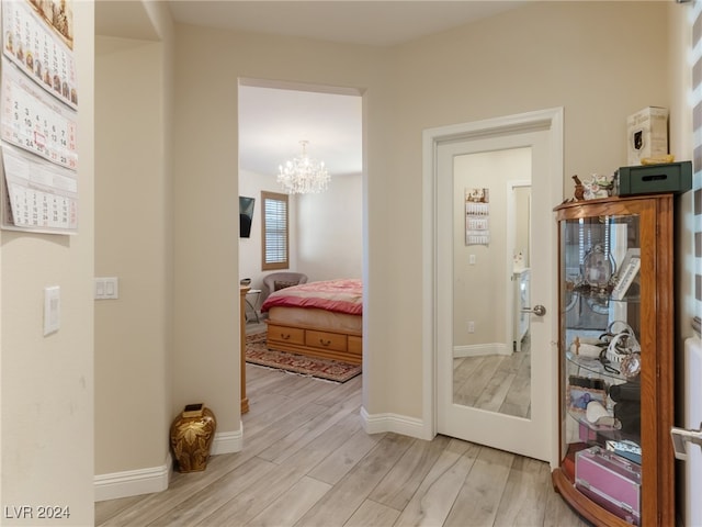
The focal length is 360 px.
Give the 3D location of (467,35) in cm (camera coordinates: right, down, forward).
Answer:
(76, -148, 236)

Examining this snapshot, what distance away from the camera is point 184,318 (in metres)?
2.29

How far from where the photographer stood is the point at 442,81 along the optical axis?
2436 mm

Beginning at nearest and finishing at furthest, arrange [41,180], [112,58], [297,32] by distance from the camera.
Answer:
[41,180] → [112,58] → [297,32]

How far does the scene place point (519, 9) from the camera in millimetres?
2191

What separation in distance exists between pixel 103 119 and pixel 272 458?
7.26ft

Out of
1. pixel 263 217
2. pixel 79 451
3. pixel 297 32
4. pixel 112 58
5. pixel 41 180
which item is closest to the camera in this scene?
pixel 41 180

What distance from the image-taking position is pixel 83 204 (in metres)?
1.12

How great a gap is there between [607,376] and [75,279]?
2.31m

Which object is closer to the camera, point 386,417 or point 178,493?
point 178,493

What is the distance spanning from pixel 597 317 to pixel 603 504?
0.87 meters

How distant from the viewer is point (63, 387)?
1005 millimetres

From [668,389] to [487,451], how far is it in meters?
1.21

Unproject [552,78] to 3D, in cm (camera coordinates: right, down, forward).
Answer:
(117, -107, 210)

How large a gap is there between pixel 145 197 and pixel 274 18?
1375 mm

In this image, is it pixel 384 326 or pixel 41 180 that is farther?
pixel 384 326

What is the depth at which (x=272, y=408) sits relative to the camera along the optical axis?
10.1 ft

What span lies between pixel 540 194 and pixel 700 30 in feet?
3.27

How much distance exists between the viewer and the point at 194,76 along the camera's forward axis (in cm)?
229

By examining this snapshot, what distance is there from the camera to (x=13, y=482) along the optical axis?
790 millimetres

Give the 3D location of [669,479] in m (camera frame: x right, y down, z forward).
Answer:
(1.32, 0.89, 1.50)

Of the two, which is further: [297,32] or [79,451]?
[297,32]

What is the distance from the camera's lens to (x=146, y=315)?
78.3 inches
